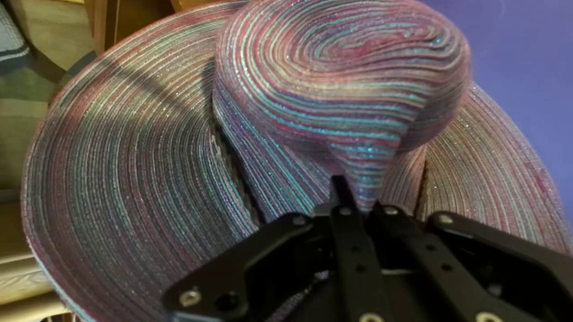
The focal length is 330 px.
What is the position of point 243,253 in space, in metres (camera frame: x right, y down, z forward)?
(-0.014, 0.029, 0.103)

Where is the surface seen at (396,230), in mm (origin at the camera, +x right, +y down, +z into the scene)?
(38, 24, 114)

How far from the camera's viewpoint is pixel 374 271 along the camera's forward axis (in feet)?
0.290

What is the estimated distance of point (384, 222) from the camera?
123 millimetres

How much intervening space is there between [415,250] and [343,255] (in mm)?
22

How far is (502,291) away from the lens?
104 mm

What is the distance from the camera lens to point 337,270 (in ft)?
0.296

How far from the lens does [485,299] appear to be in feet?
0.243

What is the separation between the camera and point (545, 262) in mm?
96

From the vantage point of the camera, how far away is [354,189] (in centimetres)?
15.0

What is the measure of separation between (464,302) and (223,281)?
60 millimetres

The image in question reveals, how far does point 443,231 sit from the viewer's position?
0.381 ft

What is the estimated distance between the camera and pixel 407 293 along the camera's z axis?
0.088m

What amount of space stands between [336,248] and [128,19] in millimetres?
731

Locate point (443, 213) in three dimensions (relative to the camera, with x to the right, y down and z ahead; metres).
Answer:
(0.059, 0.019, 0.124)

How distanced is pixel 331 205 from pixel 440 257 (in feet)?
0.168

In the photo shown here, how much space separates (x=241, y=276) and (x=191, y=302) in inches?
0.58
